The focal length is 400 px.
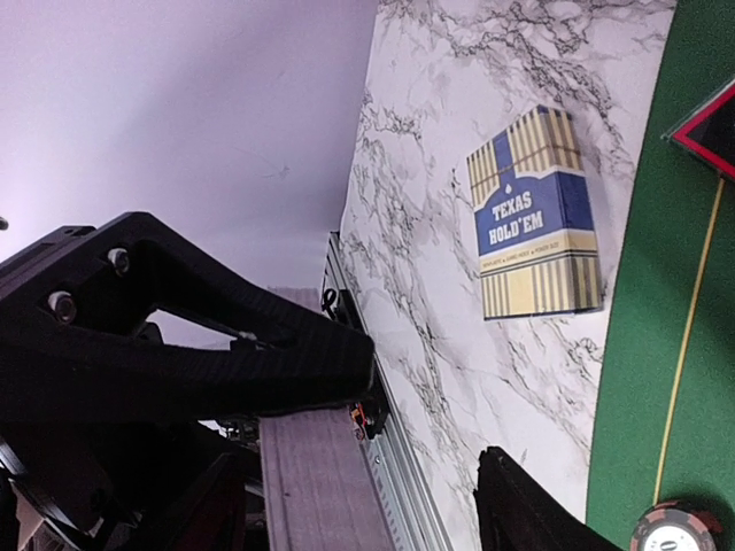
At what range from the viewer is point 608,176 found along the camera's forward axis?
13.7 centimetres

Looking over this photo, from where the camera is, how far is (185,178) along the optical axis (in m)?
0.51

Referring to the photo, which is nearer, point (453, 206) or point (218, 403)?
point (218, 403)

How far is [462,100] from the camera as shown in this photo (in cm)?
24.3

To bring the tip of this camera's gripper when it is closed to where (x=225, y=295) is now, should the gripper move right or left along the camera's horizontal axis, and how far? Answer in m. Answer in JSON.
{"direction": "left", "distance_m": 0.031}

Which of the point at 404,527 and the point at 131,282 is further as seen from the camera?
the point at 404,527

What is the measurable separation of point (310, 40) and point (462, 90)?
11.17 inches

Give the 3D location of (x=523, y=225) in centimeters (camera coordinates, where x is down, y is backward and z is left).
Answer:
(-2.1, -16.5, -7.3)

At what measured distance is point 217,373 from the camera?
63mm

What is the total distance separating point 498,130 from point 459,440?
0.667ft

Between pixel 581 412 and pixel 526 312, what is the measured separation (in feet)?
0.17

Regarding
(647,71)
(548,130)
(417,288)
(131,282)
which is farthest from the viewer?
(417,288)

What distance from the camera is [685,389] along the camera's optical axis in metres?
0.10

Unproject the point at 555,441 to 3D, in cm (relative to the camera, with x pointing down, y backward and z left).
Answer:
(8.2, -16.5, -9.6)

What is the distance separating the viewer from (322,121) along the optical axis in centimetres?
50.5

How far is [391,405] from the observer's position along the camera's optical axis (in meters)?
0.38

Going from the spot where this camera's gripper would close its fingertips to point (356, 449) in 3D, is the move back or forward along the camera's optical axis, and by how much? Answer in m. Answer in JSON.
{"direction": "back", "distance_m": 0.033}

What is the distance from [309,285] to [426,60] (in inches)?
18.34

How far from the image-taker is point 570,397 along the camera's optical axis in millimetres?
159

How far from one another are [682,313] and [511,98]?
14.5 cm

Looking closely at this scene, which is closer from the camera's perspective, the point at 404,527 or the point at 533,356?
the point at 533,356

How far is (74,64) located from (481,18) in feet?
1.54

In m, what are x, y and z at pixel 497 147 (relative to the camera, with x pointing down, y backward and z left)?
(-0.061, -0.180, -0.069)

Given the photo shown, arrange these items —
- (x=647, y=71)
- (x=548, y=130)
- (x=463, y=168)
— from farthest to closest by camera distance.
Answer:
(x=463, y=168) → (x=548, y=130) → (x=647, y=71)

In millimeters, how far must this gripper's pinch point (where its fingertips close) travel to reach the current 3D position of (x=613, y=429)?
110

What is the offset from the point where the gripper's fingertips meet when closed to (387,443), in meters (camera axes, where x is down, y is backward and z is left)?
(0.128, -0.297, -0.030)

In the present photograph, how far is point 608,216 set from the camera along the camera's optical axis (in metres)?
0.14
